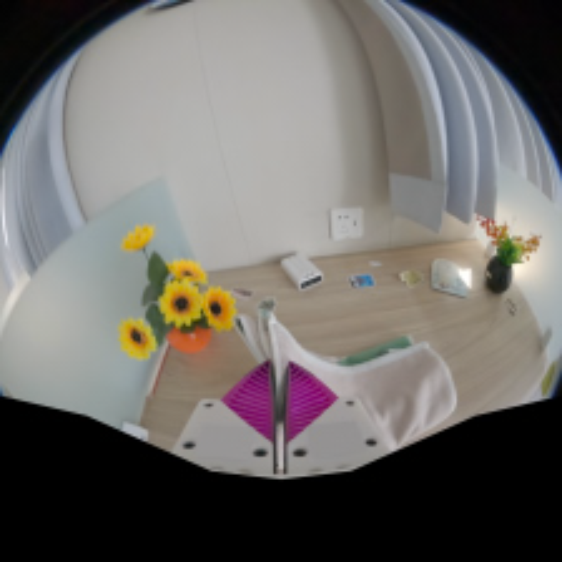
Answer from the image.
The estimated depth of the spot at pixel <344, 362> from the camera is 33.5 cm.
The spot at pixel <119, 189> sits 45.6 cm from the camera.
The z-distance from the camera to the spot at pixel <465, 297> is 39.4 cm.
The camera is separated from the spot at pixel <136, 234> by 26.4 cm.
